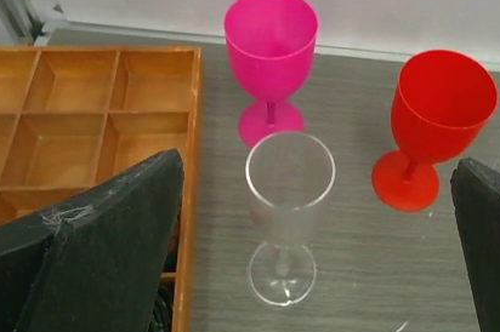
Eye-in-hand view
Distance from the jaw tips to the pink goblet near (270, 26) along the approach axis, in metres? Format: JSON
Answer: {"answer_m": 0.28}
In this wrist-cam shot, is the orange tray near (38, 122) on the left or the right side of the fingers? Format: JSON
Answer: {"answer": "left"}
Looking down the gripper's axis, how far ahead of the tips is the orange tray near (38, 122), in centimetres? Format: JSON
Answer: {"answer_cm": 22}
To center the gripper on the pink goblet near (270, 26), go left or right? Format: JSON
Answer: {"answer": "left"}
